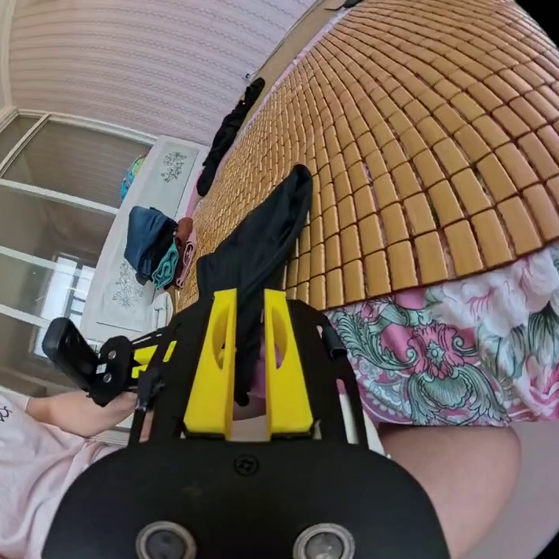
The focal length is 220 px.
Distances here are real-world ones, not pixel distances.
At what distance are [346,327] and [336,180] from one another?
16.9cm

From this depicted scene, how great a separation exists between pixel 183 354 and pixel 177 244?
0.88m

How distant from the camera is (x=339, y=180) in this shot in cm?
24.2

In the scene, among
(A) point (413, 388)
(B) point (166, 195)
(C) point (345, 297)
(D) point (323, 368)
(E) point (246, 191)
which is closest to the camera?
(D) point (323, 368)

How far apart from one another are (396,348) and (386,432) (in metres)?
0.08

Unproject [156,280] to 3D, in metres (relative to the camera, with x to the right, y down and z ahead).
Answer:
(-0.544, 0.001, 0.882)

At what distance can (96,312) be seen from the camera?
98.1 centimetres

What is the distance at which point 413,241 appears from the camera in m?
0.15

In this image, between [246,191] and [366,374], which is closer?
[366,374]

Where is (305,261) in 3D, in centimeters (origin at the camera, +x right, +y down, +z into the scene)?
(3.0, -2.1, 25.9)

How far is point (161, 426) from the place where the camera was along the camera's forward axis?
49mm

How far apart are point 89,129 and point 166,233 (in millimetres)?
1732

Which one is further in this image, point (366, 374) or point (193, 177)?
point (193, 177)

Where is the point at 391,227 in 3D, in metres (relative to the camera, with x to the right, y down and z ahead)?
(0.095, -0.044, 0.173)

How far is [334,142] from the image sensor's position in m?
0.27

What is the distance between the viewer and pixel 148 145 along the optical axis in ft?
5.18

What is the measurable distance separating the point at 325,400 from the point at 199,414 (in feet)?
0.13

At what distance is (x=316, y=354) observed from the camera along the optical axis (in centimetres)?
8.1

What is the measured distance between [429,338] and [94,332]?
1.43 metres

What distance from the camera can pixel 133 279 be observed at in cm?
115.1

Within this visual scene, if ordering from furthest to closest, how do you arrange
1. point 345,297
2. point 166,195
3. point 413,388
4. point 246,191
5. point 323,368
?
point 166,195, point 246,191, point 345,297, point 413,388, point 323,368

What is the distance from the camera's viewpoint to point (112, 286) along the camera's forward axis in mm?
1074

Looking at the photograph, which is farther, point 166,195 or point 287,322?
point 166,195
